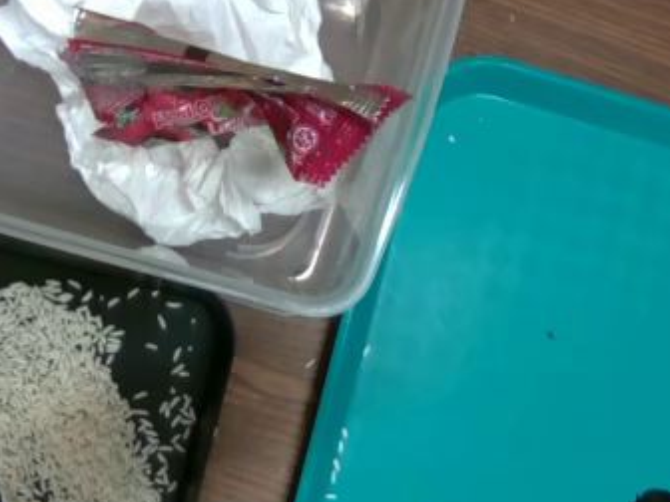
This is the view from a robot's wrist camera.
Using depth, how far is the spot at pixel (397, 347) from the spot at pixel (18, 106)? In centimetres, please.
They're about 21.5 cm apart.
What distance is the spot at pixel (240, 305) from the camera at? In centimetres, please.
That's 31.5 cm.
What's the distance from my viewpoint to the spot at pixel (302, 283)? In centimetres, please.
Roughly 31.4 cm.
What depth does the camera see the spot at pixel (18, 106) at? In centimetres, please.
It's about 30.5 cm away.
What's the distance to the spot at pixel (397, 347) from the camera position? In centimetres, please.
The spot at pixel (397, 347) sits about 32.1 cm away.
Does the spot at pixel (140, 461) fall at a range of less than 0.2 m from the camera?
No.
